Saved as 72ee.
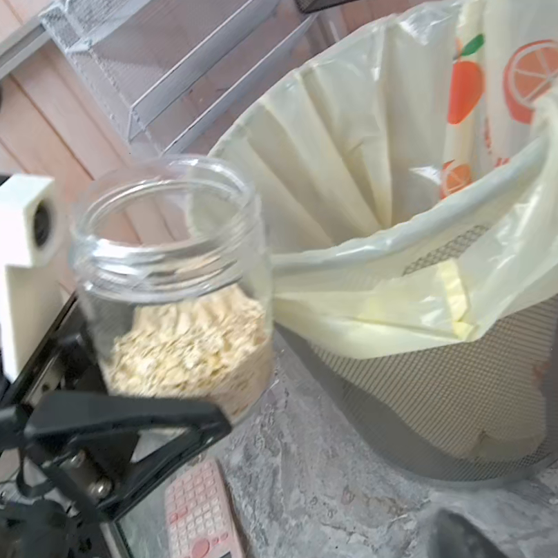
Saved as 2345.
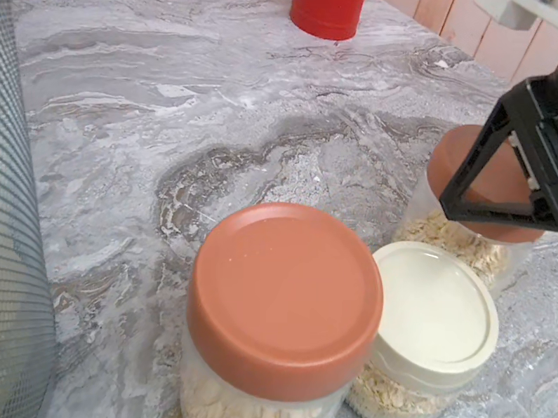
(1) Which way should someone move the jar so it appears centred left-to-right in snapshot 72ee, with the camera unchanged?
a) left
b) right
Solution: b
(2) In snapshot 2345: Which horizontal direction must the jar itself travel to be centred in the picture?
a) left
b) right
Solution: a
